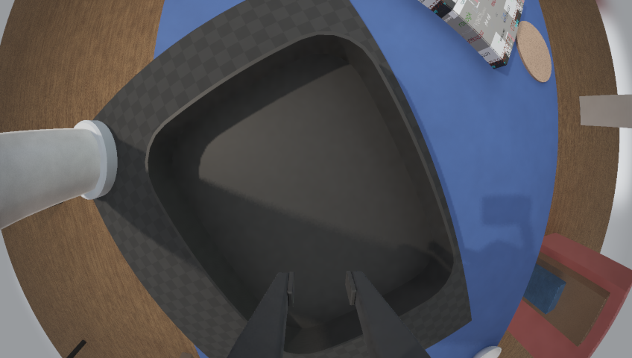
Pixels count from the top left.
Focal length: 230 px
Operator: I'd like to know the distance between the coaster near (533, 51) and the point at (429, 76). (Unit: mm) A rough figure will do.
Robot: approximately 206 millimeters
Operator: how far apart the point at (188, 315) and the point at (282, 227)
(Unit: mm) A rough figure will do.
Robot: approximately 179 millimeters
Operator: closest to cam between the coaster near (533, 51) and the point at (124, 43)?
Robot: the coaster near (533, 51)
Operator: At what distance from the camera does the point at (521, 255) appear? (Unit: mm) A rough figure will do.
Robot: approximately 241 millimeters
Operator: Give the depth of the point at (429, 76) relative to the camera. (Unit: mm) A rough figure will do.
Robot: approximately 194 millimeters
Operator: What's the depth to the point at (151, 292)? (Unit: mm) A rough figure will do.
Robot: approximately 217 millimeters
